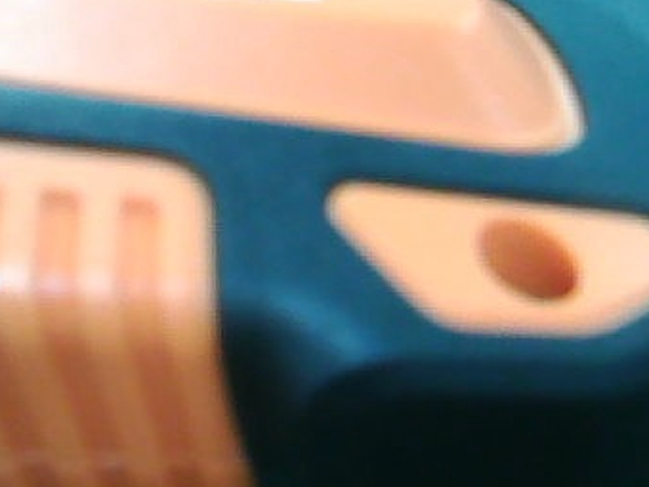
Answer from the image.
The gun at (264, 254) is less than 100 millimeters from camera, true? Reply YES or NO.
YES

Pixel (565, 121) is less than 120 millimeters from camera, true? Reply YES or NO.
YES

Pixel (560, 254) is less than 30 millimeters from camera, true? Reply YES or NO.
NO

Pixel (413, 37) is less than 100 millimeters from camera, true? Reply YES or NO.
YES

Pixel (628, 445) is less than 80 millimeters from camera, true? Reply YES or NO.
YES

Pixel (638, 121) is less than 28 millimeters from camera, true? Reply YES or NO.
NO

